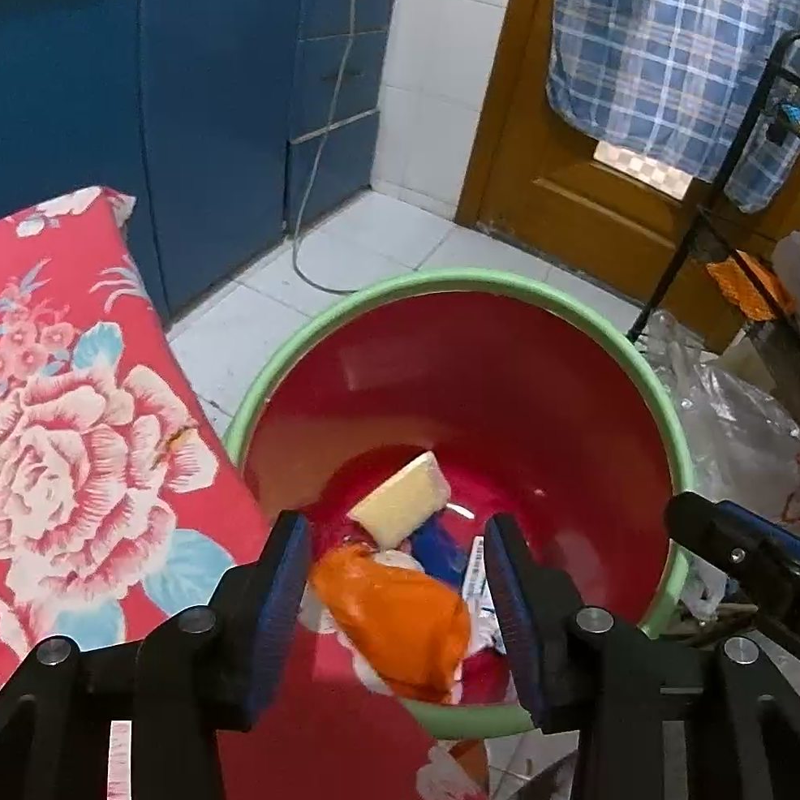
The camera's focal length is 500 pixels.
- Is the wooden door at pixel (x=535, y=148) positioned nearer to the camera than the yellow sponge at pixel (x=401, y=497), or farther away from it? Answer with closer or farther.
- Farther
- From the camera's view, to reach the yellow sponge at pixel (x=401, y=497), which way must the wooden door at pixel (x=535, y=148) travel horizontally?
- Left
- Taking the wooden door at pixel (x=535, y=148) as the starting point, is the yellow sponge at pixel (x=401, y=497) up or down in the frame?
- Down
